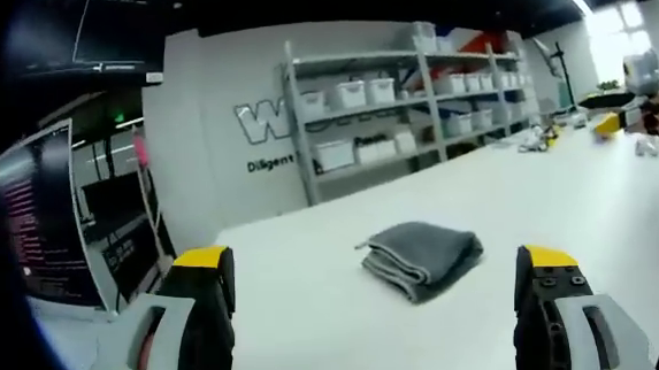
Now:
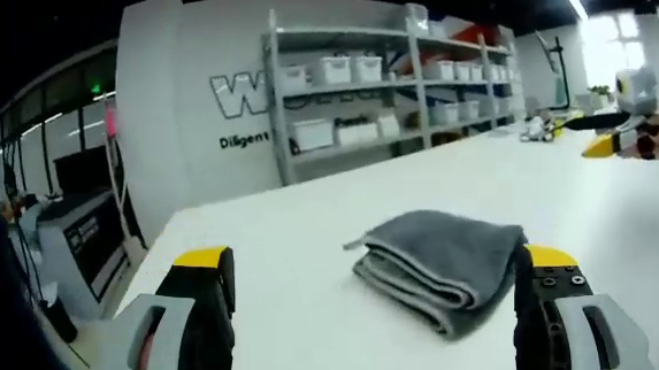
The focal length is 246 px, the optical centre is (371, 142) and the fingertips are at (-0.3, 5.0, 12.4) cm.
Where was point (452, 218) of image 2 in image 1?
[428, 227]
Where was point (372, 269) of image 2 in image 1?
[373, 262]
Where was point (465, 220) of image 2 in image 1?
[437, 228]
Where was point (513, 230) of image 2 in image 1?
[467, 233]
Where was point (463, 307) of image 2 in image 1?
[422, 282]
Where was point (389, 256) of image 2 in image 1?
[383, 253]
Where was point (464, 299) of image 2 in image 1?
[421, 277]
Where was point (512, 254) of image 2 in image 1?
[463, 250]
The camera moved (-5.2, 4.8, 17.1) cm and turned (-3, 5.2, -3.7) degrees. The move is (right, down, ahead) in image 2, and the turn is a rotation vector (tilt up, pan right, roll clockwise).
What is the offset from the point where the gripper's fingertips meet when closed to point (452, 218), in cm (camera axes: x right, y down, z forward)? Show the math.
Same point in image 1: (428, 227)
Lens distortion: small
With the camera's turn undone = (428, 227) rotated by (3, -5.2, 3.7) degrees = (399, 214)
Shift in x = 399 - 452 = -53 px
Pixels from centre = 399 - 371 = 28 px
Depth = (focal length * move right - pixels from centre * move ahead) / shift = (246 * (-5.2) - 28 * 17.1) / (-53) = (-1279.2 - 478.8) / (-53) = -1758 / (-53) = 33.2 cm
Right of the camera ~ 11.9 cm
Down from the camera ~ 11.2 cm
From the fingertips = (right, down, depth) - fingertips = (11.9, 11.2, 33.2) - (-0.3, 5.0, 12.4) = (12.2, 6.2, 20.8) cm
Between the fingers? no
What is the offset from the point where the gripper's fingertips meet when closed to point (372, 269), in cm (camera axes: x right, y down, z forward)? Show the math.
Same point in image 1: (373, 262)
Lens distortion: small
With the camera's turn undone = (373, 262) rotated by (3, -5.2, 3.7) degrees = (344, 246)
Shift in x = 344 - 372 = -28 px
Pixels from centre = 344 - 371 = -27 px
Depth = (focal length * move right - pixels from centre * move ahead) / shift = (246 * (-5.2) - (-27) * 17.1) / (-28) = (-1279.2 - (-461.7)) / (-28) = -817.5 / (-28) = 29.2 cm
Right of the camera ~ 0.1 cm
Down from the camera ~ 16.8 cm
From the fingertips = (right, down, depth) - fingertips = (0.1, 16.8, 29.2) - (-0.3, 5.0, 12.4) = (0.4, 11.8, 16.8) cm
Between the fingers? no
